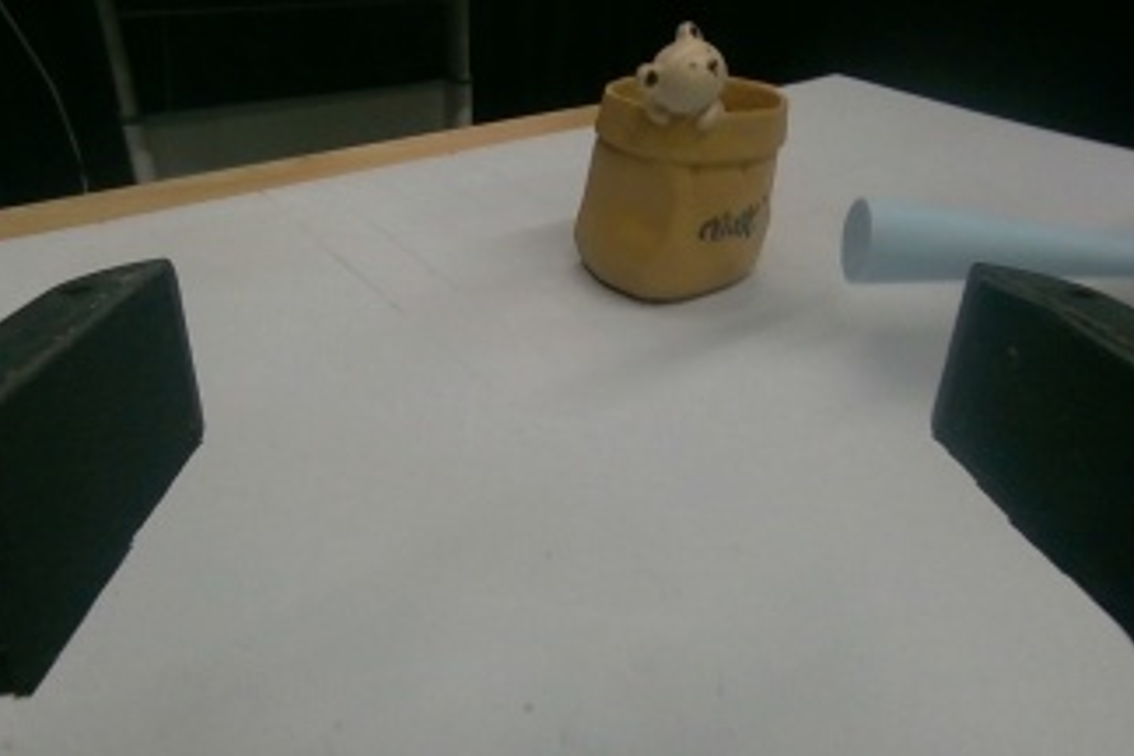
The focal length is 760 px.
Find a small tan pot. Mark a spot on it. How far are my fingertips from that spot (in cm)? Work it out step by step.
Where the fingertips would meet: at (563, 304), depth: about 10.8 cm
Small tan pot: at (673, 204), depth: about 29.3 cm
Forward = object depth - fingertip depth = 29.3 - 10.8 = 18.5 cm
Right of the fingertips: about 5.1 cm
Down from the fingertips: about -4.7 cm
Straight-line distance = sqrt(forward^2 + right^2 + down^2) = sqrt(18.5^2 + 5.1^2 + (-4.7)^2) = 19.8 cm
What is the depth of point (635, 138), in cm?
28.9
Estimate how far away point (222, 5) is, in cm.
155.0
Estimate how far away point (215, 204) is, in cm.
39.0
